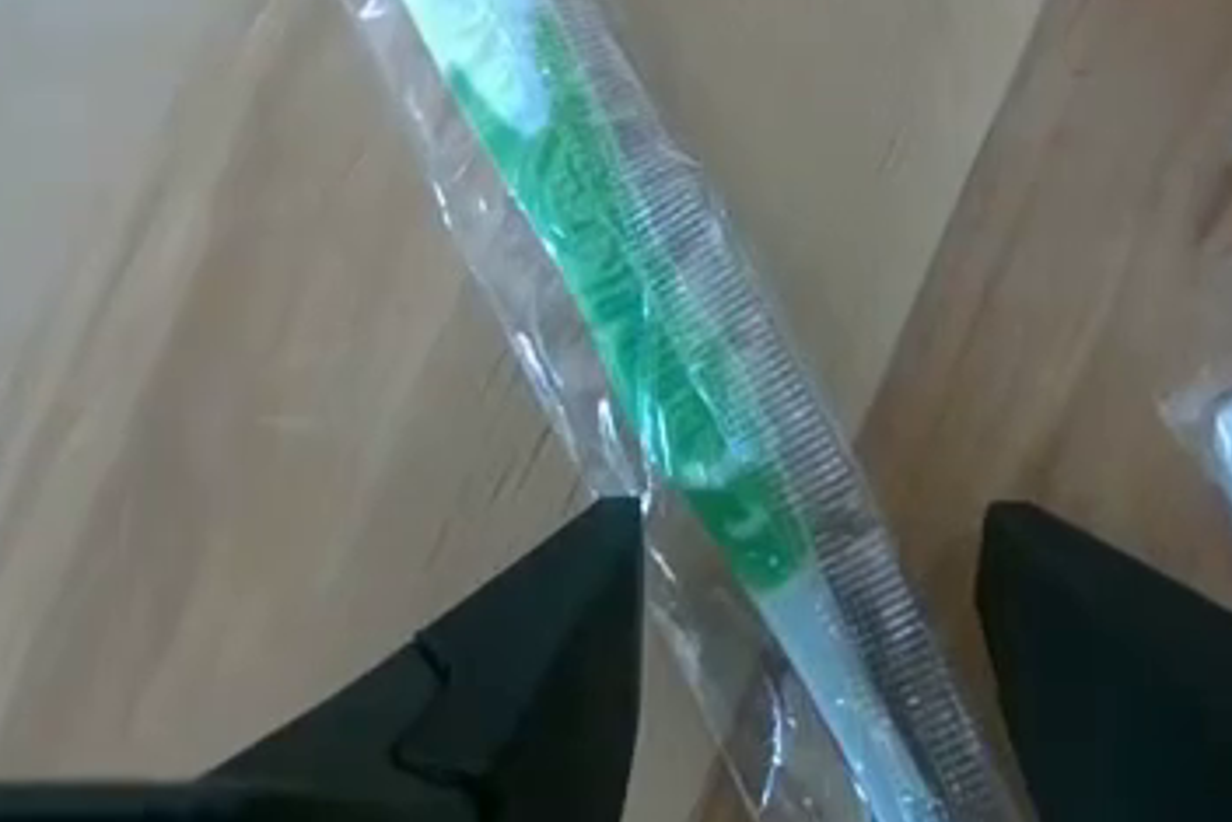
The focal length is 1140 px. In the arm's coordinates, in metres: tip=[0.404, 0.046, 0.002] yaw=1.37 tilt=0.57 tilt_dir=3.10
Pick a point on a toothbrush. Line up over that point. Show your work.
Toothbrush: pixel (729, 417)
Spot straight below the gripper: (814, 570)
Offset right in the image ≈ -0.007 m
Offset up in the image ≈ 0.013 m
Image right, in the arm's axes = (cos(yaw), sin(yaw)) = (cos(1.37), sin(1.37)) = (0.199, 0.980)
Image up, in the arm's axes = (-sin(yaw), cos(yaw)) = (-0.980, 0.199)
Move = offset right × image right + offset up × image up = -0.007 × (0.199, 0.980) + 0.013 × (-0.980, 0.199) = (-0.014, -0.004) m
Goal = tip + move = (0.404, 0.046) + (-0.014, -0.004) = (0.390, 0.042) m
Distance to move = √((-0.014)² + (-0.004)²) = 0.015 m
Lined up to begin with (within 0.02 m)? 0.015 < 0.02, so yes
